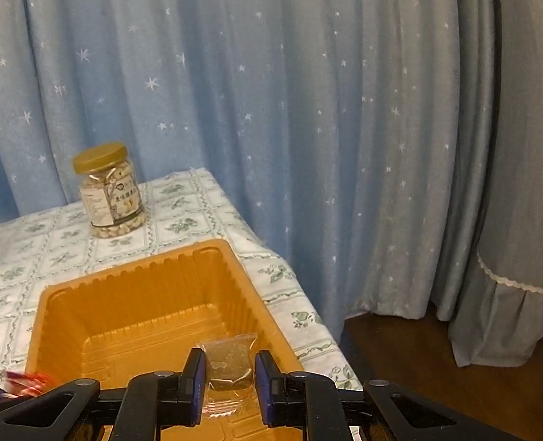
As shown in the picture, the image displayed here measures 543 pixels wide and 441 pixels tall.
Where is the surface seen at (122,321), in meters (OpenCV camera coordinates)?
(-0.161, 0.107, 0.359)

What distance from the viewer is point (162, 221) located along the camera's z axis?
57.9 cm

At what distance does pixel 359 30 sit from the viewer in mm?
851

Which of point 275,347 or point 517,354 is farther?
point 517,354

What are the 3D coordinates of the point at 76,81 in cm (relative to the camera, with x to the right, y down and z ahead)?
(-41.8, -32.6, 68.0)

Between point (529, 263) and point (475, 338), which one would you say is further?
point (475, 338)

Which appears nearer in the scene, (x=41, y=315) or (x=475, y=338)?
(x=41, y=315)

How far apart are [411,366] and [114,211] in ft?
3.69

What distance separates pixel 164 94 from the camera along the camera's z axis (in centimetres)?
73.7

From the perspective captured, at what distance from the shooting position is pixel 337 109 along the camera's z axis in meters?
0.85

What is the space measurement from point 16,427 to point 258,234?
3.233 ft

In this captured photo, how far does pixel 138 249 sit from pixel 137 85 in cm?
41.9

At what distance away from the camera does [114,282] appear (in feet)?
1.15

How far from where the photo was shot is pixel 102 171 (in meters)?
0.51

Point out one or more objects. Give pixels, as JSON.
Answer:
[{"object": "clear-wrapped biscuit", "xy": [229, 363]}]

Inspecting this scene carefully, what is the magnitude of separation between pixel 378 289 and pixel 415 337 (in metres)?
0.25

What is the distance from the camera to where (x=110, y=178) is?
20.49 inches

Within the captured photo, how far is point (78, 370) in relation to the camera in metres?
0.30
